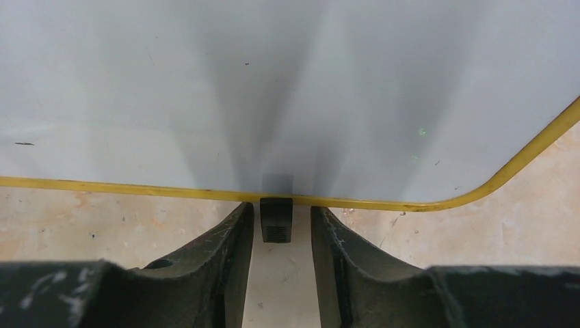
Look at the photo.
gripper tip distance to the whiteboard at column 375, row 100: 0.08 meters
